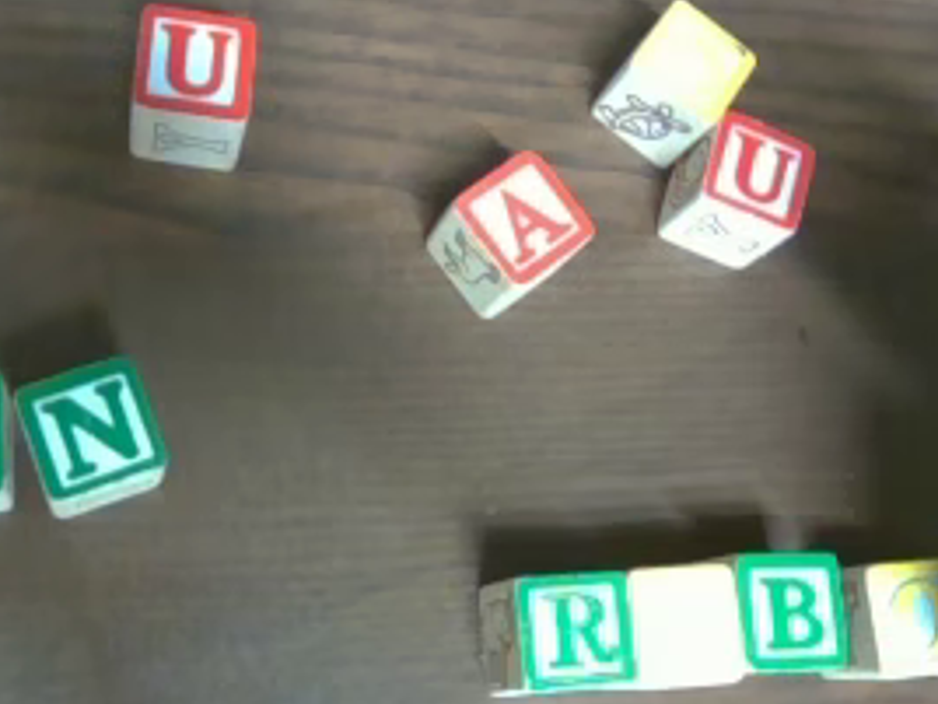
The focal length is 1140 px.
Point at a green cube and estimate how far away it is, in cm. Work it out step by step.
Pixel: (89, 411)
Edge pixels: (73, 373), (115, 500)
Apparent size = sqrt((115 - 73)^2 + (500 - 373)^2) = 134 px
True size: about 3.1 cm
Depth = focal length * true size / apparent size = 1140 * 3.1 / 134 = 26.4 cm
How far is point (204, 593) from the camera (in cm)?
29.5
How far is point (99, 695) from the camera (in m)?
0.285
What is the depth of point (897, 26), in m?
0.382
